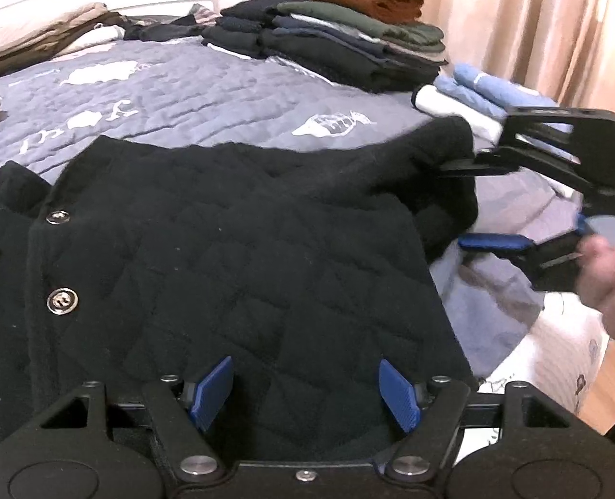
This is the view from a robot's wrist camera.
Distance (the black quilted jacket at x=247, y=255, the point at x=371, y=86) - 20.8in.
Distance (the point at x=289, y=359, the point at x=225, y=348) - 1.2in.
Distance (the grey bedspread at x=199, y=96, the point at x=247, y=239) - 16.1in.
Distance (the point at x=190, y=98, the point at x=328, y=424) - 20.7in.
